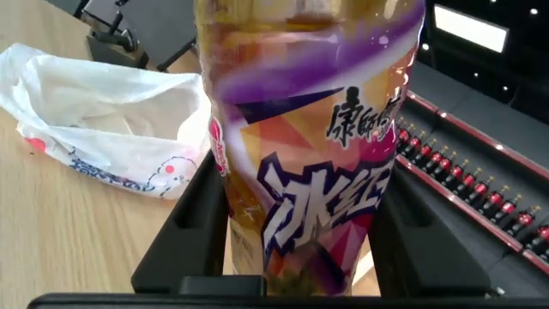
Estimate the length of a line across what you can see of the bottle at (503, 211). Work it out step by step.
True size ≈ 24.0 cm
Edge pixels: (493, 222), (520, 195)
Apparent size = √((520 − 493)² + (222 − 195)²) = 38 px
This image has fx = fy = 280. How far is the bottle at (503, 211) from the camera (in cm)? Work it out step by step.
Depth = focal length × true size / apparent size = 280 × 24.0 / 38 = 176.8 cm
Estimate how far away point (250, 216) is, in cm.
8.7
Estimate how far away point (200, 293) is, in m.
0.061
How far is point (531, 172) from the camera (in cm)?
168.5
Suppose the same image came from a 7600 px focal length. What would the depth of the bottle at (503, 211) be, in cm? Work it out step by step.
Depth = focal length × true size / apparent size = 7600 × 24.0 / 38 = 4800.0 cm
